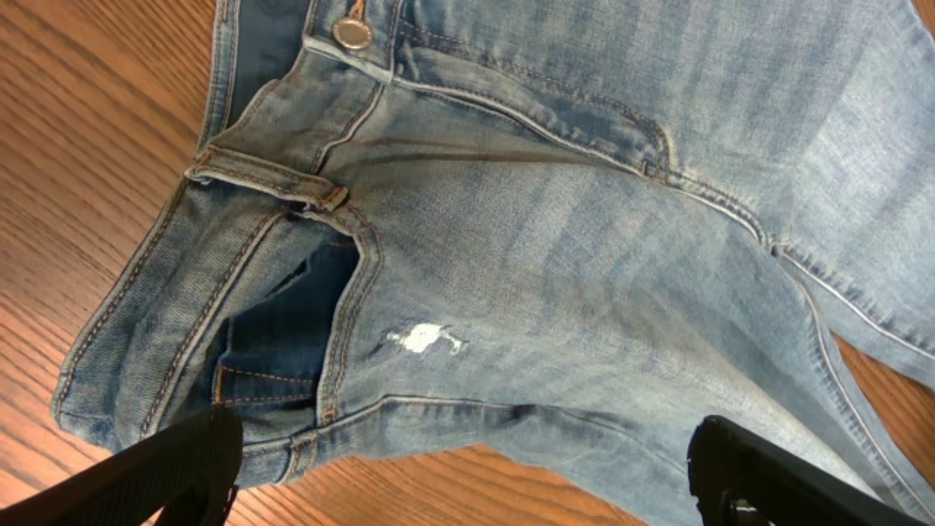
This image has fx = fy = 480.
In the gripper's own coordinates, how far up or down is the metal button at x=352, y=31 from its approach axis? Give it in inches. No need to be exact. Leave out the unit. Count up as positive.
3
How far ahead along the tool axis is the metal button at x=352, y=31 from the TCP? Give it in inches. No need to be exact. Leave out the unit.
7
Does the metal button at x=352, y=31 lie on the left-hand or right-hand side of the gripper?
left
